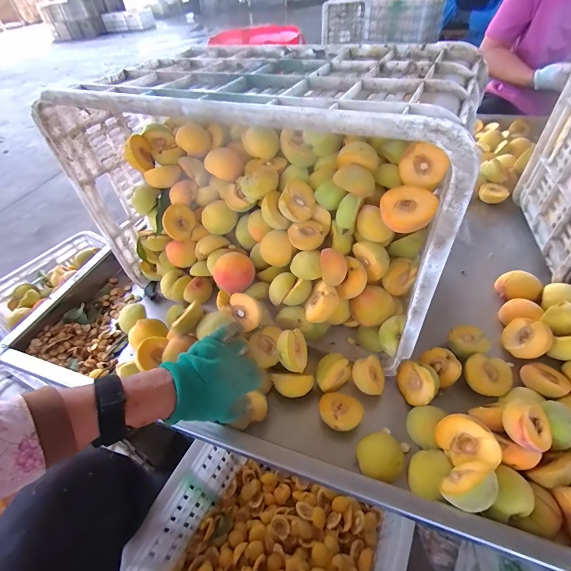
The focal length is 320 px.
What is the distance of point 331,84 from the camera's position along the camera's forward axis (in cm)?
34.2

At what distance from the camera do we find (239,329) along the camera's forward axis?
1.438 ft

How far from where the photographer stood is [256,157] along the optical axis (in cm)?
53.7

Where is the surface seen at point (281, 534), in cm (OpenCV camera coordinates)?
(-0.8, 48.5, 61.7)

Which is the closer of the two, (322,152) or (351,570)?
(322,152)

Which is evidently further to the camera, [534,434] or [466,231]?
[466,231]

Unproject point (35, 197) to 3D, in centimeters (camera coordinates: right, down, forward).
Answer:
(-170.9, -60.1, 217.0)

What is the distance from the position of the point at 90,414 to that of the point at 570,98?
85.8cm

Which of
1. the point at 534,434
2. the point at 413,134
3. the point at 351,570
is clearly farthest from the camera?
the point at 351,570

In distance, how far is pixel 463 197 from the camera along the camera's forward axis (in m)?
0.25

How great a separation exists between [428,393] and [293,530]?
436mm

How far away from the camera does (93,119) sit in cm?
48.4

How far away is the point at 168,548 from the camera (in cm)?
56.6

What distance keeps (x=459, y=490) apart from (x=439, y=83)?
1.331ft

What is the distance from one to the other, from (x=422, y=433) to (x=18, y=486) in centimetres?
42.9

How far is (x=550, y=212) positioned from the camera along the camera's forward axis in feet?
1.98

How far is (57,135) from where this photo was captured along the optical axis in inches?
18.01

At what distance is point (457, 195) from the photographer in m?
0.25

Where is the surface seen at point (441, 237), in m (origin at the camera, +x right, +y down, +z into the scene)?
(0.138, -0.043, 0.280)

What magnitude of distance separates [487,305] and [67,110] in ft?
2.43

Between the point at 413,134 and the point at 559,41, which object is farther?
the point at 559,41

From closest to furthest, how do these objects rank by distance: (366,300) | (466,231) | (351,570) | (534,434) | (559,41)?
(534,434) → (366,300) → (351,570) → (466,231) → (559,41)

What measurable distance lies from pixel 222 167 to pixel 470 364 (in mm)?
506
